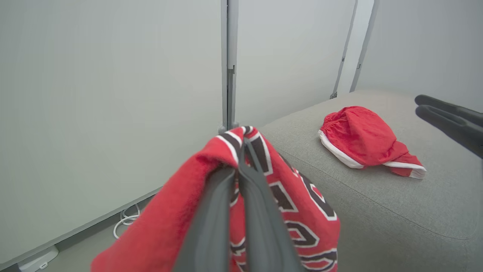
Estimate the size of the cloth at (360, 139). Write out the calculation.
Real size ~ 22.0 cm
Endpoints: (331, 113), (399, 174)
Size in the image = sqrt((399 - 331)**2 + (174 - 113)**2) = 91 px
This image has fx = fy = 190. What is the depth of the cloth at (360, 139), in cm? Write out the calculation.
Depth = focal length * real size / size in the image = 190 * 22.0 / 91 = 45.9 cm
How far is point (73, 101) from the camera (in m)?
0.454
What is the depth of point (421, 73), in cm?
109.3
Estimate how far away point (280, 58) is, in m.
0.939
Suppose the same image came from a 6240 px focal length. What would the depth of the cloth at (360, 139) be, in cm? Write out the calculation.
Depth = focal length * real size / size in the image = 6240 * 22.0 / 91 = 1508.6 cm
